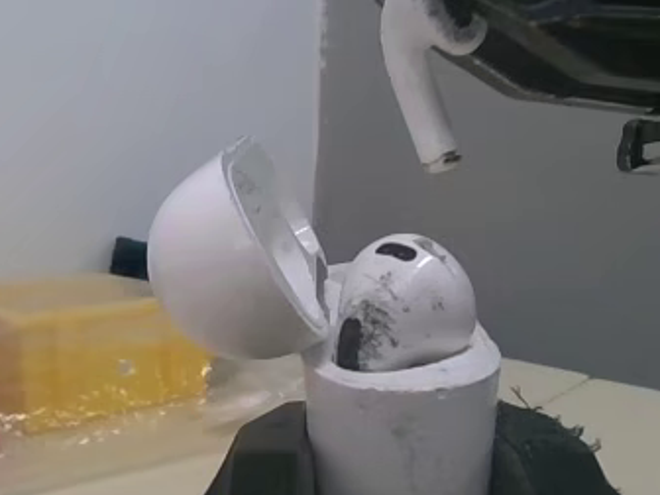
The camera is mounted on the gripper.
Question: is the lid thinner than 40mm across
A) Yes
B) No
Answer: A)

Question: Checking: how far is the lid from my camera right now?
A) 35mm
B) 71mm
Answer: B)

